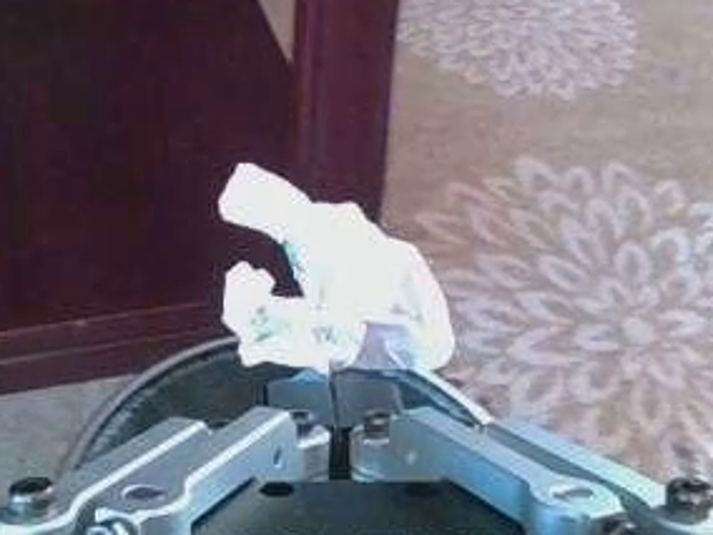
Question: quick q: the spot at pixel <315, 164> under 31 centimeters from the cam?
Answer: No

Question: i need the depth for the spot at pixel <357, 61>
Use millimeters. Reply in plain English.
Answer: Measured from the camera, the spot at pixel <357, 61> is 672 millimeters away.

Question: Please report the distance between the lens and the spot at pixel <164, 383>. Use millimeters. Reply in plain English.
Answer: Relative to the camera, the spot at pixel <164, 383> sits at a depth of 483 millimeters.

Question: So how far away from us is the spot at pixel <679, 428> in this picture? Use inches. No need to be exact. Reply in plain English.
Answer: In camera coordinates, the spot at pixel <679, 428> has a depth of 33 inches.

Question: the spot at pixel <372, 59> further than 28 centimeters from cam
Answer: Yes

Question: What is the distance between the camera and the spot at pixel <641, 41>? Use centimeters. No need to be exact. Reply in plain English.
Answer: The depth of the spot at pixel <641, 41> is 123 centimeters.

